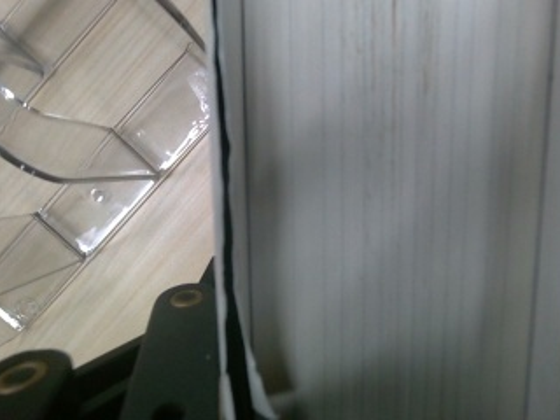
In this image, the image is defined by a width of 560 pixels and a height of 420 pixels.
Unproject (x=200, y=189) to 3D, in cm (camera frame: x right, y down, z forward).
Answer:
(-5.5, -1.4, 27.0)

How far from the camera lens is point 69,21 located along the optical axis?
10.20 inches

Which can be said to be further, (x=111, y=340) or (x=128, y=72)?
(x=111, y=340)

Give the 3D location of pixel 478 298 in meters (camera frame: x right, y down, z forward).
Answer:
(0.031, 0.014, 0.056)

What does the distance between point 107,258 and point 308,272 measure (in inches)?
9.92

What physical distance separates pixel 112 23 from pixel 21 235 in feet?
0.517

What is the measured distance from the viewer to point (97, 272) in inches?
10.95

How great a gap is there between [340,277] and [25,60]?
0.956 ft

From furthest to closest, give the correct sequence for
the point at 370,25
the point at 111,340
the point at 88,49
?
the point at 111,340, the point at 88,49, the point at 370,25

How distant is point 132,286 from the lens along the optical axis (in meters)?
0.279

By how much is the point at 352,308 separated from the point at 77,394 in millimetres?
48

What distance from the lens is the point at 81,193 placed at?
0.891 ft

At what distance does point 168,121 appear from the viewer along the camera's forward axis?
0.869 ft

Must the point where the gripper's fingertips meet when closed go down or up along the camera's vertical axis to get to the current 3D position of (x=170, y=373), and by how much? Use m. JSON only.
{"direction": "down", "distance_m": 0.018}

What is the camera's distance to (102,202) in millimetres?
272

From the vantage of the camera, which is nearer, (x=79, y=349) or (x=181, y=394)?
(x=181, y=394)

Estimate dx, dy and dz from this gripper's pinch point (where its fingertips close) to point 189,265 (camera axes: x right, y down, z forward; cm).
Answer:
(-8.2, 3.2, 16.4)

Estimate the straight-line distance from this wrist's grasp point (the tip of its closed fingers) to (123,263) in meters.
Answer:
0.211

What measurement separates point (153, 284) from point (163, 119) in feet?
0.380

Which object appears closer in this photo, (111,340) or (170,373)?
(170,373)

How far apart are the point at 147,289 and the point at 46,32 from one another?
185mm

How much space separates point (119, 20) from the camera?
0.258 metres

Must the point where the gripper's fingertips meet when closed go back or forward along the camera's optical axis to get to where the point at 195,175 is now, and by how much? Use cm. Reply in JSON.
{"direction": "forward", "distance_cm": 15.6}

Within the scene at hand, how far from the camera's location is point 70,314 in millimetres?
282

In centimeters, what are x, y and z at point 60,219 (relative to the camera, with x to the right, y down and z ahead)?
(-15.1, 0.7, 27.4)

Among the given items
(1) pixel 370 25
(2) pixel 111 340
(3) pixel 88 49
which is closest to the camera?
(1) pixel 370 25

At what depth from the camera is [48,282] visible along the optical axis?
0.280 meters
